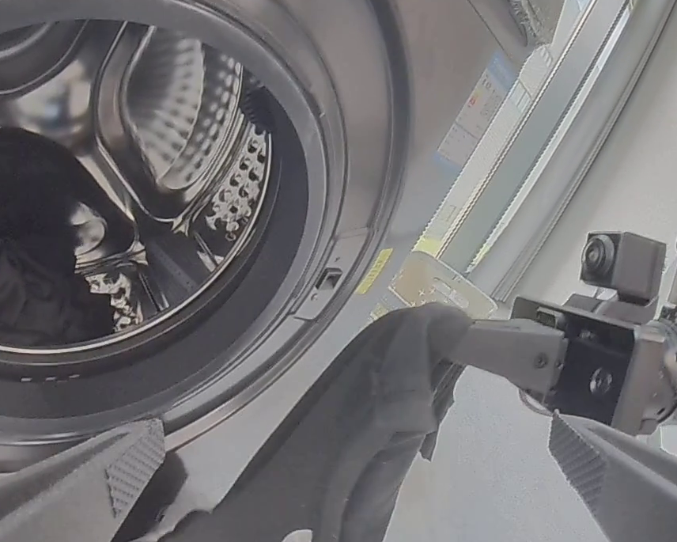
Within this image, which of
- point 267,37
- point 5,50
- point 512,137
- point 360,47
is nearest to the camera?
point 267,37

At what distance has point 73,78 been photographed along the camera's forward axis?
0.346m

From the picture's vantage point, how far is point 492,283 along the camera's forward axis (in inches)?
81.33

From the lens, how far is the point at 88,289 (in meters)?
0.468

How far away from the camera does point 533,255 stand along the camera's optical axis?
81.13 inches

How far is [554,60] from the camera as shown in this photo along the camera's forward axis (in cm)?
157.0

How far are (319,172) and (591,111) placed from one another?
6.494ft

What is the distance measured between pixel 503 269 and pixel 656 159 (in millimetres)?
1007

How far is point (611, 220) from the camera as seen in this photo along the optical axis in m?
1.902

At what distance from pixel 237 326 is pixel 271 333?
0.033 meters

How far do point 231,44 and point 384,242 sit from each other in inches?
9.03

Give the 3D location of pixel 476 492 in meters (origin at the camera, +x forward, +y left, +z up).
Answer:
(0.859, -0.308, -0.512)

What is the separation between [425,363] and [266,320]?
19.8 cm

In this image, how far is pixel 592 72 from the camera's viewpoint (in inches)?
63.56

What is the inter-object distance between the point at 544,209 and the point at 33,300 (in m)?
2.039

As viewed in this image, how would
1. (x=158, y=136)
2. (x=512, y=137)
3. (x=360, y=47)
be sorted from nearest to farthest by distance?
1. (x=360, y=47)
2. (x=158, y=136)
3. (x=512, y=137)

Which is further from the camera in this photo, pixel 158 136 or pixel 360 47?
pixel 158 136

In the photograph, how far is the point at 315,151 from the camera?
0.823 ft

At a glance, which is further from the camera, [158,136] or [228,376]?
[158,136]

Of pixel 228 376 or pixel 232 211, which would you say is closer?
pixel 228 376

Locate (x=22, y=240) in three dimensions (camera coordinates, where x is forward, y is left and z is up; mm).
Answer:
(407, 369, 26)

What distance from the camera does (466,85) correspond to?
294mm

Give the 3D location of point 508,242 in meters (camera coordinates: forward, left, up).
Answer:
(1.990, -0.869, 0.131)
